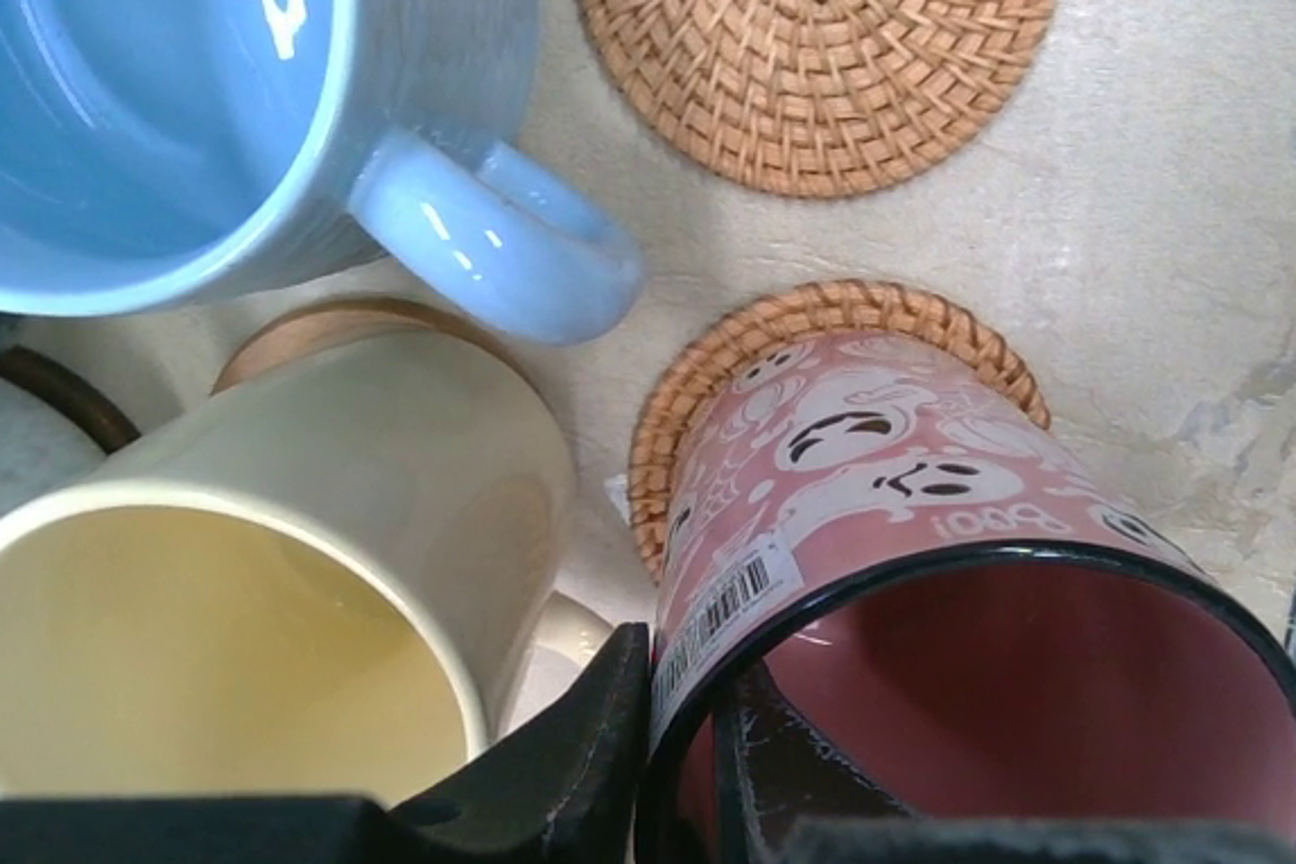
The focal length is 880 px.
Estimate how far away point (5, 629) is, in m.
0.130
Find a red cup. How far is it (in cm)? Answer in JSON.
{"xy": [962, 607], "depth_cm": 19.2}
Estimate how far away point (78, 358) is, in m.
0.208
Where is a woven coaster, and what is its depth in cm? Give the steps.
Location: (810, 73)
Endpoints: (609, 73), (1023, 73)
Size in pixels = 1023 − 609 = 414 px
True size ≈ 8.8 cm
Depth = focal length × true size ÷ size in pixels = 880 × 8.8 ÷ 414 = 18.7 cm
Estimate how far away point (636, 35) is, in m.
0.181
